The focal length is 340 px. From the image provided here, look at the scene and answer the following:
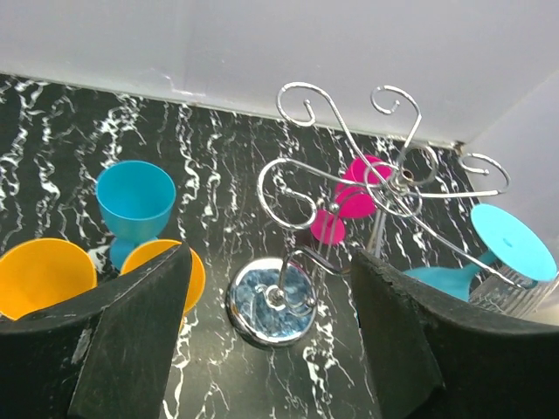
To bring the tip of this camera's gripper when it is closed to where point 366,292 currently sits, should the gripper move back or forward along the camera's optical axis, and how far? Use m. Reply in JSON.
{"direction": "back", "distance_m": 0.025}

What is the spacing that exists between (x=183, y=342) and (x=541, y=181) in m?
0.827

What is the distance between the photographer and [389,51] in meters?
0.692

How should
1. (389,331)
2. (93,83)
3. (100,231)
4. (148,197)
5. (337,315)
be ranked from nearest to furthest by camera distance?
(389,331)
(148,197)
(100,231)
(337,315)
(93,83)

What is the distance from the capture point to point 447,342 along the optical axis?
0.066m

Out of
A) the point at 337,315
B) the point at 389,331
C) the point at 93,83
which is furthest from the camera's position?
the point at 93,83

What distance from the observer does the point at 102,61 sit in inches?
24.92

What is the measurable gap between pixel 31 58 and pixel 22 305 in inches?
19.87

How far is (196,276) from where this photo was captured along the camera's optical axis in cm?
37.1

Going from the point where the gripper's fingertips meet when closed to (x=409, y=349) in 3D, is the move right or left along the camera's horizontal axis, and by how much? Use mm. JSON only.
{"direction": "right", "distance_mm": 36}

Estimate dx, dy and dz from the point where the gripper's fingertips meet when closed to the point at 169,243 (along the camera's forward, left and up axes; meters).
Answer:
(0.220, 0.111, -0.015)

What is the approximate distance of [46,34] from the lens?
579mm

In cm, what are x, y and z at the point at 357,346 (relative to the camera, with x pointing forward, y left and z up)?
(55.0, -13.7, -21.7)

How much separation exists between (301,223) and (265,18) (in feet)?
1.230

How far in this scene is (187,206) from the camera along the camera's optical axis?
0.582 meters

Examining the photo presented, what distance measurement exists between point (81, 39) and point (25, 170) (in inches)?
9.98

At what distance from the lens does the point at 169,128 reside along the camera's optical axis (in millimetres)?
656

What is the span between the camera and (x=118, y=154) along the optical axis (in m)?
0.592

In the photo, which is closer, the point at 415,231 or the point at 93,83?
the point at 93,83

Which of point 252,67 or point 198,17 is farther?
point 252,67

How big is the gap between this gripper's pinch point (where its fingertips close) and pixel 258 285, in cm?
39.0

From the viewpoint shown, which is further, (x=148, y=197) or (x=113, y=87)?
(x=113, y=87)

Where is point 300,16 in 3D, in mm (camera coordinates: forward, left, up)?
(611, -48, 353)

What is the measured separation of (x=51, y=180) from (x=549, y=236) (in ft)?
3.214

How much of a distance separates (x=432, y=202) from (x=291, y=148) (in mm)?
357

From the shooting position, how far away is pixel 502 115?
0.873 meters

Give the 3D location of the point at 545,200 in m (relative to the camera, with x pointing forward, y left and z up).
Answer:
(0.753, -0.607, 0.026)
